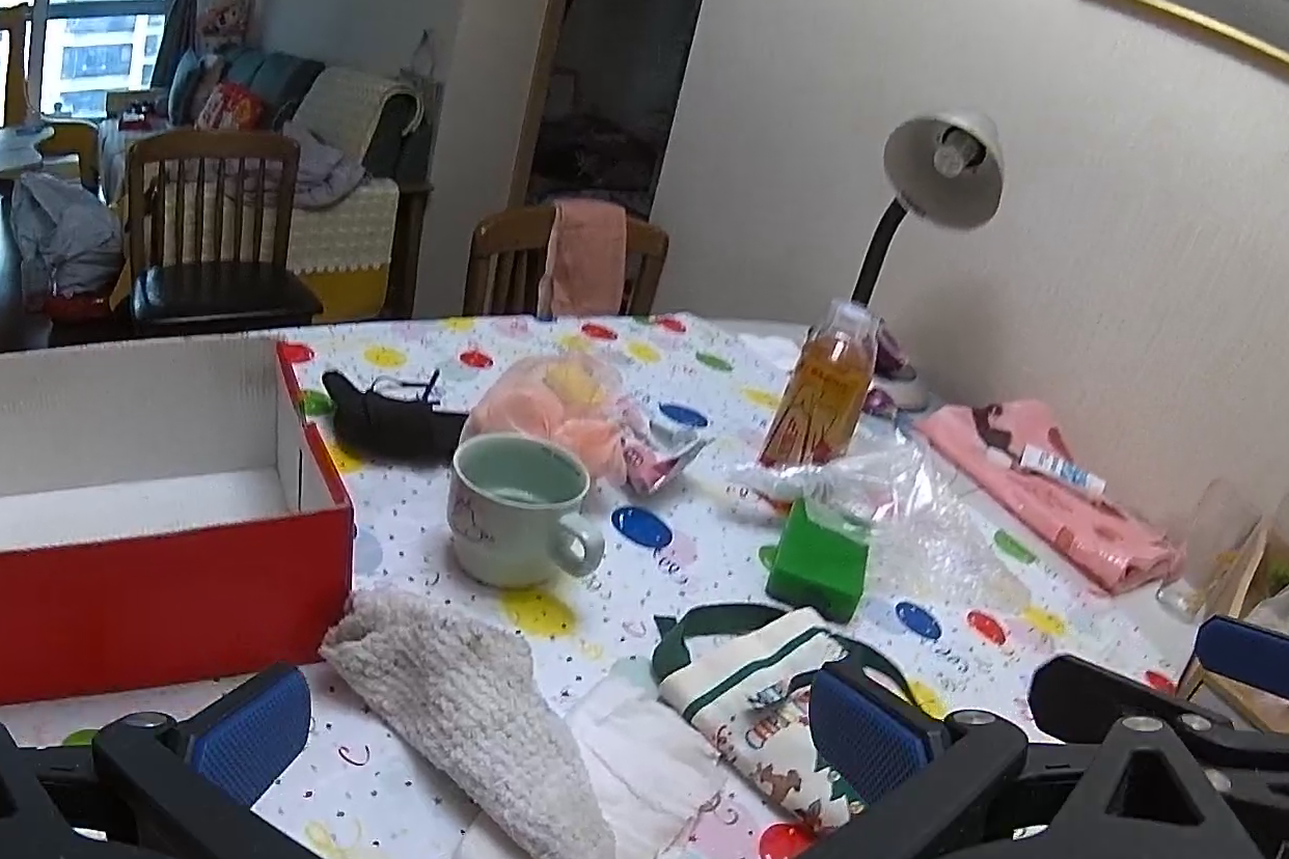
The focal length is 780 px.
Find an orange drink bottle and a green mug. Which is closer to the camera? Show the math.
Orange drink bottle: pixel (823, 384), depth ≈ 58.9 cm
Green mug: pixel (518, 508), depth ≈ 45.0 cm
Depths: 45.0 < 58.9
Closer: green mug
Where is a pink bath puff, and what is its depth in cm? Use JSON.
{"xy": [559, 406], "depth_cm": 55.8}
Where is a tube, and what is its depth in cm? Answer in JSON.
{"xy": [1072, 474], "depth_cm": 82.2}
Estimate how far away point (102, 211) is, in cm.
209.0
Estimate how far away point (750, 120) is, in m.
1.242
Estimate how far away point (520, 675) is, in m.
0.368
